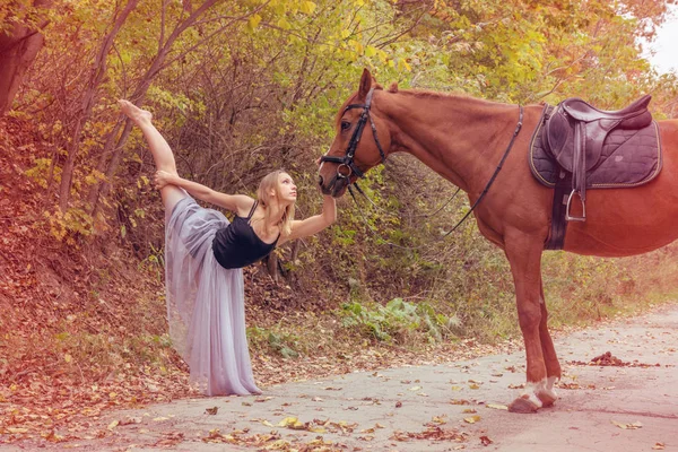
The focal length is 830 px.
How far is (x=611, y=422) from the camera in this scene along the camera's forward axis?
5891 mm

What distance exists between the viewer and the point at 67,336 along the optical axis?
8602 mm

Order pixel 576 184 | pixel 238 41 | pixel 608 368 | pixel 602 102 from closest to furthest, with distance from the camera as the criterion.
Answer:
pixel 576 184 < pixel 608 368 < pixel 238 41 < pixel 602 102

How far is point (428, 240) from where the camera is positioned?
14.2 m

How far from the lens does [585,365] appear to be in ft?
32.2

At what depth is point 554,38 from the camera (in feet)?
60.4

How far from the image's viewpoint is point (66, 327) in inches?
362

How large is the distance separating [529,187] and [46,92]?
679cm

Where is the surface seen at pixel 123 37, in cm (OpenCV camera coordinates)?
(-257, -224, 990)

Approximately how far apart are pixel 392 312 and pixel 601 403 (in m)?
5.49

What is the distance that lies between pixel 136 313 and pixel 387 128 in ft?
15.7

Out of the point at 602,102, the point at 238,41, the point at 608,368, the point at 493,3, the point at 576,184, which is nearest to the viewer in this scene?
the point at 576,184

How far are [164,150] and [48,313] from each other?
3196 millimetres

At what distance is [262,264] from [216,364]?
252 inches

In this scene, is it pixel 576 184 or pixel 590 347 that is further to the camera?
pixel 590 347

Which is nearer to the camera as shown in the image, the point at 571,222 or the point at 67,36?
the point at 571,222

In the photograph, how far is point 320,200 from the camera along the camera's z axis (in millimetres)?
12523

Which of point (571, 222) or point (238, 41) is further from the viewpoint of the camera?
point (238, 41)

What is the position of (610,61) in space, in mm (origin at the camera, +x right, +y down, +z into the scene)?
(6040, -3654, 18438)

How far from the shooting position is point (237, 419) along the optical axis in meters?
5.93

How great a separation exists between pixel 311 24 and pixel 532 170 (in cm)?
542

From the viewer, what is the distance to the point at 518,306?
6.51 m

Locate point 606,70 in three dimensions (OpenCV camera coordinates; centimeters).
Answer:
(593, -345, 1842)
